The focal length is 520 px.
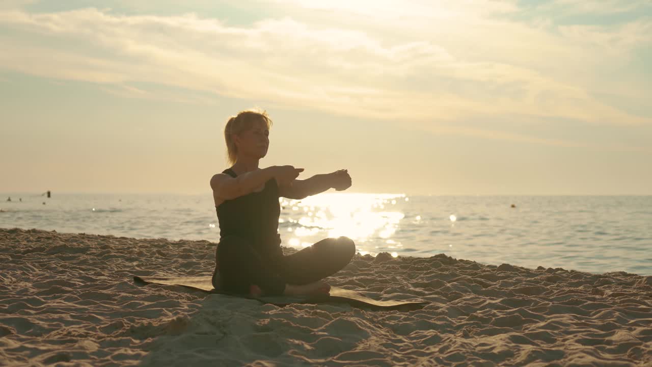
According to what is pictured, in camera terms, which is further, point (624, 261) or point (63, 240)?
point (624, 261)

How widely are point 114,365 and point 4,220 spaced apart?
83.9 ft

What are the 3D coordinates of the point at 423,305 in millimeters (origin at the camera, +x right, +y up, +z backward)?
(900, -1121, -4789)

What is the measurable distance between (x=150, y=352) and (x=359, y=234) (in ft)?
62.8

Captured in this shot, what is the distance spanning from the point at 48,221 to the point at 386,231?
51.1 ft

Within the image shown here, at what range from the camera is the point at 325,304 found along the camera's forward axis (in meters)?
4.77

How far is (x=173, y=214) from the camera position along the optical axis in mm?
37812

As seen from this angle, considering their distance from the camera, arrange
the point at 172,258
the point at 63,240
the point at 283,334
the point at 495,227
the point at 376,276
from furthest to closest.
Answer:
1. the point at 495,227
2. the point at 63,240
3. the point at 172,258
4. the point at 376,276
5. the point at 283,334

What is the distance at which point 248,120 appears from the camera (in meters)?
4.82

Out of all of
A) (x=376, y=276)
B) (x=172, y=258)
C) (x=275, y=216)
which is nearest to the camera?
(x=275, y=216)

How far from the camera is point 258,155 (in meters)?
4.87

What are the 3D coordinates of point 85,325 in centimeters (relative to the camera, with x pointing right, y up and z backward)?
(-179, -106, -387)

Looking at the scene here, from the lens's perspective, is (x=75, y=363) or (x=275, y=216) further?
(x=275, y=216)

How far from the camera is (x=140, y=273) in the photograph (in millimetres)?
6441

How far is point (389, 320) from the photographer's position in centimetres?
433

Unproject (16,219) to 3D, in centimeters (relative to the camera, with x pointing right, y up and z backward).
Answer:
(-1507, -177, -2523)

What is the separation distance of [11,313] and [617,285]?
6.22 m

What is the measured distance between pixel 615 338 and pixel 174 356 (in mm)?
3073

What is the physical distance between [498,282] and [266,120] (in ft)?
10.7

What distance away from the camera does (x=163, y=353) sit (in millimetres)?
3225

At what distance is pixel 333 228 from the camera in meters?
28.2

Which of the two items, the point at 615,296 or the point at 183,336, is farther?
the point at 615,296

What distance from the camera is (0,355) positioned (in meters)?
3.20
